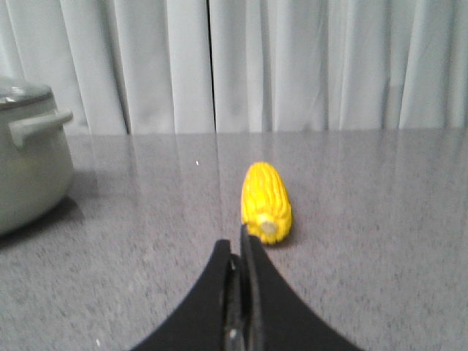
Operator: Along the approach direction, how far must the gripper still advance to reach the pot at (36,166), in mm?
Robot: Roughly 268 millimeters.
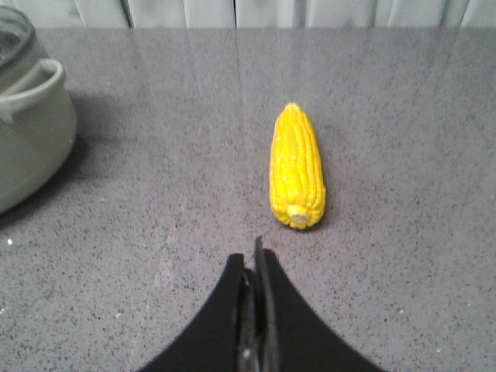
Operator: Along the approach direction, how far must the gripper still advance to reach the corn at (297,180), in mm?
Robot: Roughly 220 millimeters.
